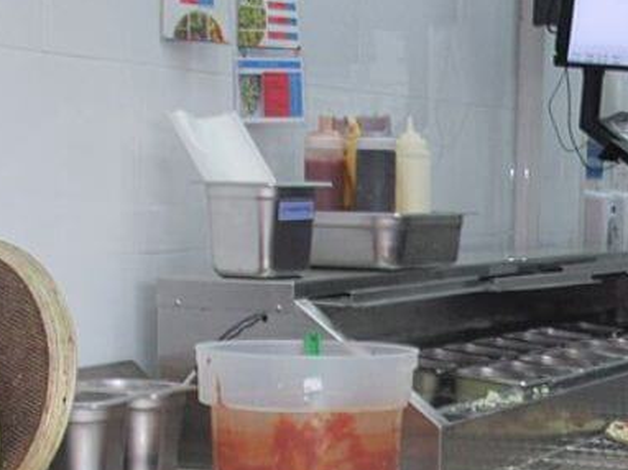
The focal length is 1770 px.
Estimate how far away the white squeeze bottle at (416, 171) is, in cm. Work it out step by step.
Opposite edges: (410, 117), (410, 214)
Real size ≈ 18.7 cm
Size in the image = 214 - 117 = 97 px
Depth = focal length × real size / size in the image = 1770 × 18.7 / 97 = 341.2 cm
